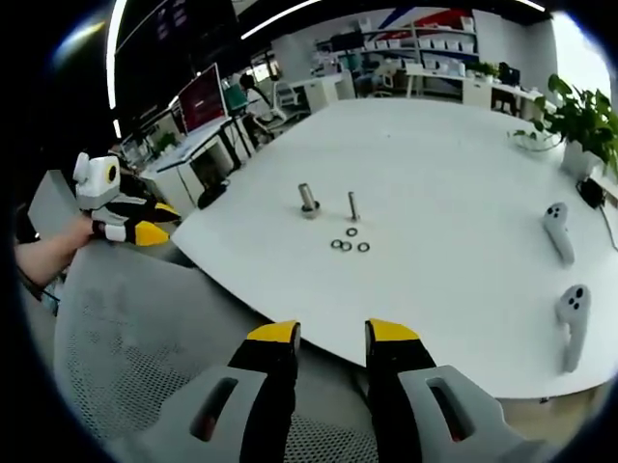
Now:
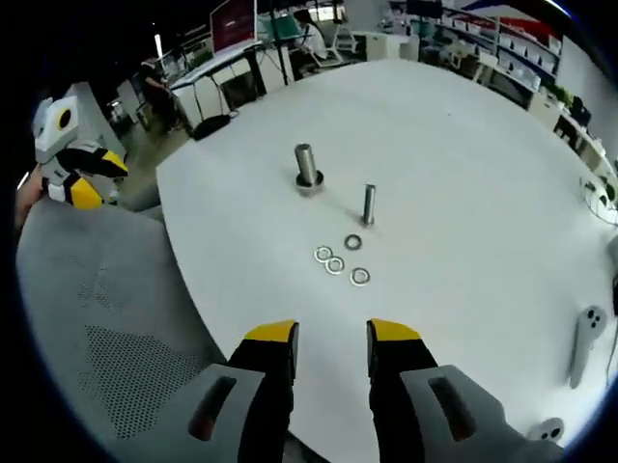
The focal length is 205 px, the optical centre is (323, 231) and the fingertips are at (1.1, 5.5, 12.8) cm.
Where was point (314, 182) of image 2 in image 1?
[314, 207]
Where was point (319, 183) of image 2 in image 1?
[317, 208]
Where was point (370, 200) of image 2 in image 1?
[353, 202]
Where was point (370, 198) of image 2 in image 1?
[353, 201]
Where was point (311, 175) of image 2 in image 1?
[311, 203]
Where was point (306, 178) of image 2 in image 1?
[309, 206]
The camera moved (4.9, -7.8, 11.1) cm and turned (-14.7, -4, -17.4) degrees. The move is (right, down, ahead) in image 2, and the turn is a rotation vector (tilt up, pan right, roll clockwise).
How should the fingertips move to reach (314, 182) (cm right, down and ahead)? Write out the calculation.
In image 1: (314, 207)
Lens distortion: small
Corrected for the turn = (314, 207) rotated by (14.7, 4, 17.4) degrees = (344, 152)
Parallax in x = 344 - 314 = 30 px
Pixels from centre = 344 - 323 = 21 px
Depth = (focal length * move right - pixels from centre * move ahead) / parallax = (205 * 4.9 - 21 * 11.1) / 30 = (1004.5 - 233.1) / 30 = 771.4 / 30 = 25.7 cm
Right of the camera: about -1.2 cm
Down from the camera: about -6.3 cm
From the fingertips = (right, down, depth) - fingertips = (-1.2, -6.3, 25.7) - (1.1, 5.5, 12.8) = (-2.3, -11.8, 12.9) cm
Would closing now pinch that exact spot? no
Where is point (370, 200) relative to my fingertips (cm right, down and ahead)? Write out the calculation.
In image 1: (353, 202)
Lens distortion: small
Corrected for the turn = (353, 202) rotated by (14.7, 4, 17.4) degrees = (387, 159)
Parallax in y = 159 - 200 = -41 px
Pixels from centre = 159 - 231 = -72 px
Depth = (focal length * move down - pixels from centre * move ahead) / parallax = (205 * (-7.8) - (-72) * 11.1) / (-41) = (-1599 - (-799.2)) / (-41) = -799.8 / (-41) = 19.5 cm
Right of the camera: about 4.6 cm
Down from the camera: about -3.1 cm
From the fingertips = (right, down, depth) - fingertips = (4.6, -3.1, 19.5) - (1.1, 5.5, 12.8) = (3.5, -8.6, 6.7) cm
Would closing now pinch that exact spot? no
